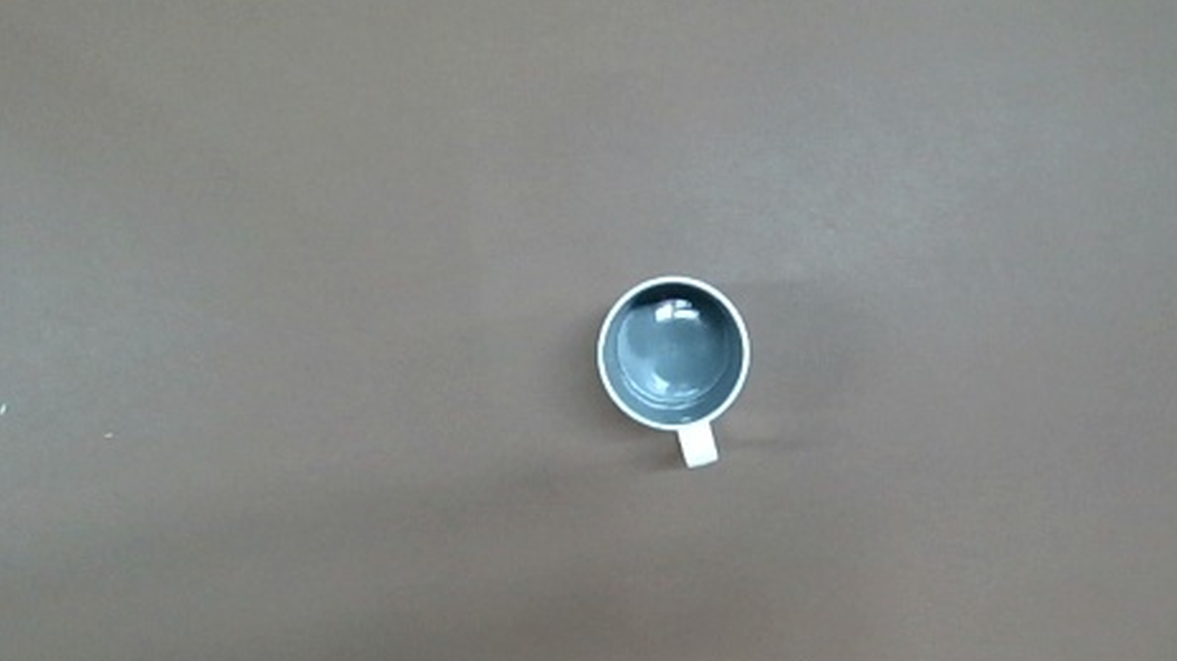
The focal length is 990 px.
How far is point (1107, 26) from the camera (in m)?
0.59
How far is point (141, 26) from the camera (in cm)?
59.1
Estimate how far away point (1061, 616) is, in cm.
65.2
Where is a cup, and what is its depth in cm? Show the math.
Position in the image: (672, 352)
Opposite edges: (633, 419), (731, 305)
Apparent size = sqrt((731 - 633)^2 + (419 - 305)^2) = 150 px
Actual size ≈ 8.8 cm
Depth = focal length * actual size / apparent size = 990 * 8.8 / 150 = 58.1 cm
